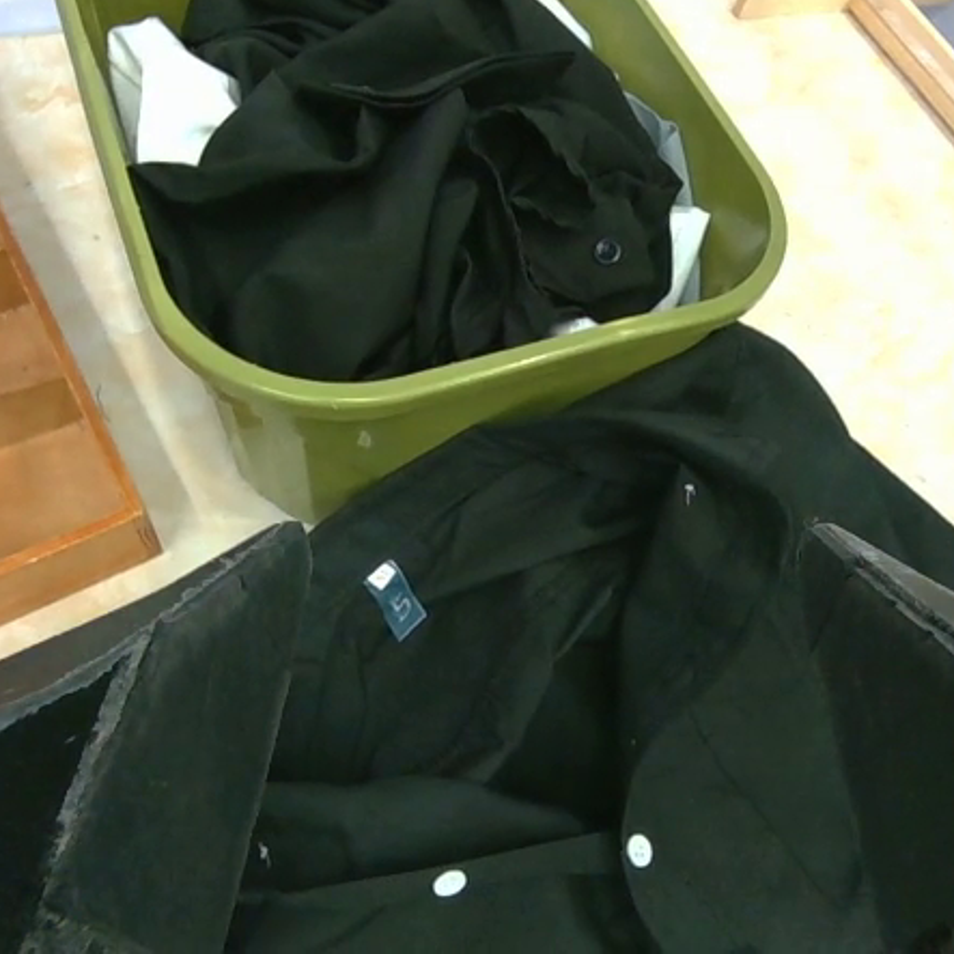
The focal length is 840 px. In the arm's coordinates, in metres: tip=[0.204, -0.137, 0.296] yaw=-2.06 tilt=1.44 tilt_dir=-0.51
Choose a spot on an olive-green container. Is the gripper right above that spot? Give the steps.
Olive-green container: at (311, 442)
Spot straight below the gripper: (448, 770)
Error right in the image ≈ -0.067 m
Error up in the image ≈ 0.108 m
Image right, in the arm's axes = (cos(yaw), sin(yaw)) = (cos(-2.06), sin(-2.06)) = (-0.470, -0.883)
Image up, in the arm's axes = (-sin(yaw), cos(yaw)) = (0.883, -0.470)
Move = error right · image right + error up · image up = -0.067 · (-0.470, -0.883) + 0.108 · (0.883, -0.470) = (0.127, 0.008) m
Target = tip + move = (0.204, -0.137) + (0.127, 0.008) = (0.331, -0.129) m
Length of the move = √(0.127² + 0.008²) = 0.127 m
Lined up (within 0.02 m)? 0.127 ≥ 0.02, so no
